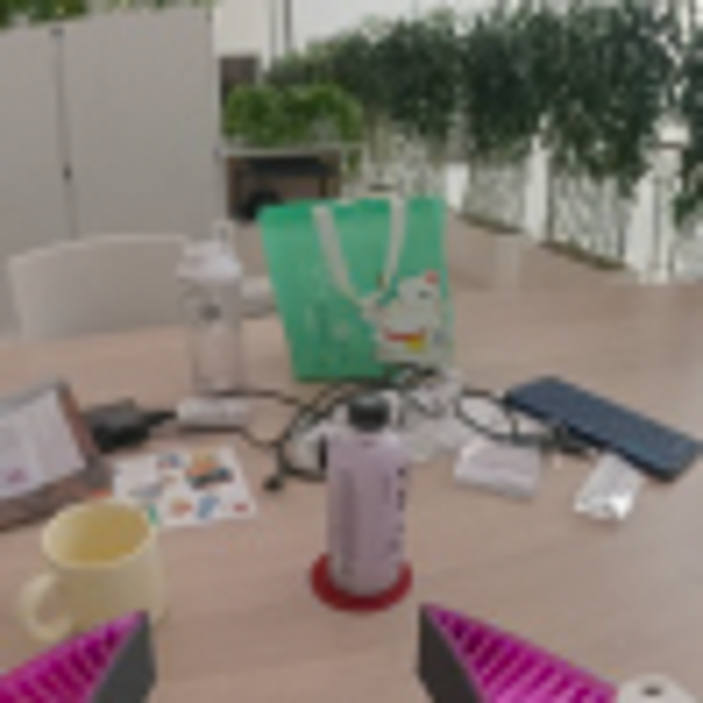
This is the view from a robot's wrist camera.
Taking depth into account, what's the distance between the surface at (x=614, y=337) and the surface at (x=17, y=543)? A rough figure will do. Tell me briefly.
~1.0 m

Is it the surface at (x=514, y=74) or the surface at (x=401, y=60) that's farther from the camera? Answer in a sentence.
That would be the surface at (x=401, y=60).

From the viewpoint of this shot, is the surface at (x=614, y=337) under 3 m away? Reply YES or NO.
YES

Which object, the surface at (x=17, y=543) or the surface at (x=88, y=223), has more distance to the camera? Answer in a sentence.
The surface at (x=88, y=223) lies farther out.

